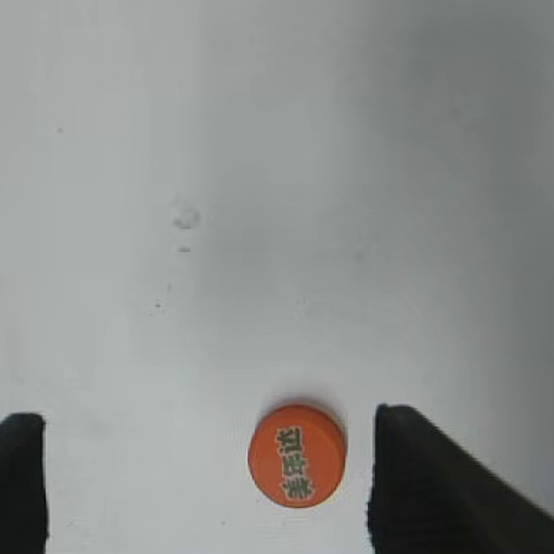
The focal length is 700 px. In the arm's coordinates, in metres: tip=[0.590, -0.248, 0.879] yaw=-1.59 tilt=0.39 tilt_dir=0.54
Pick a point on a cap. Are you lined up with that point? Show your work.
Cap: at (297, 454)
Going straight down, the gripper lands at: (270, 369)
Offset right in the picture ≈ 0.008 m
Offset up in the picture ≈ -0.023 m
Picture right, in the arm's axes = (cos(yaw), sin(yaw)) = (cos(-1.59), sin(-1.59)) = (-0.019, -1.000)
Picture up, in the arm's axes = (-sin(yaw), cos(yaw)) = (1.000, -0.019)
Move = offset right × picture right + offset up × picture up = 0.008 × (-0.019, -1.000) + (-0.023) × (1.000, -0.019) = (-0.023, -0.008) m
Goal = tip + move = (0.590, -0.248) + (-0.023, -0.008) = (0.567, -0.256) m
Length of the move = √((-0.023)² + (-0.008)²) = 0.024 m
Lined up (within 0.02 m)? 0.024 ≥ 0.02, so no
